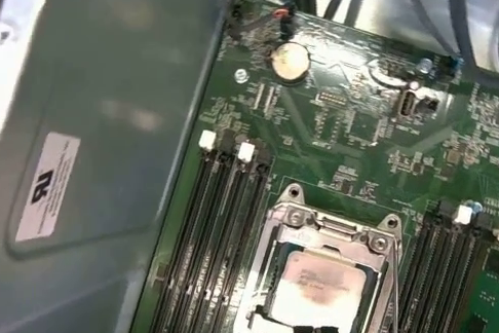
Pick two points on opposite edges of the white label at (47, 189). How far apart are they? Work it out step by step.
Actual size ≈ 3.0 cm
Edges: (32, 239), (64, 135)
Size in pixels = sqrt((64 - 32)^2 + (239 - 135)^2) = 109 px
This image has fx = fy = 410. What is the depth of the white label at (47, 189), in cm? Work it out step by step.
Distance = focal length * actual size / size in pixels = 410 * 3.0 / 109 = 11.3 cm
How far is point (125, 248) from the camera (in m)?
0.185
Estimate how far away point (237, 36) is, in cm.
22.2
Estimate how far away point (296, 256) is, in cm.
21.3
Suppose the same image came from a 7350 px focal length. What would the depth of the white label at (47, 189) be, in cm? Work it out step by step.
Distance = focal length * actual size / size in pixels = 7350 * 3.0 / 109 = 202.3 cm
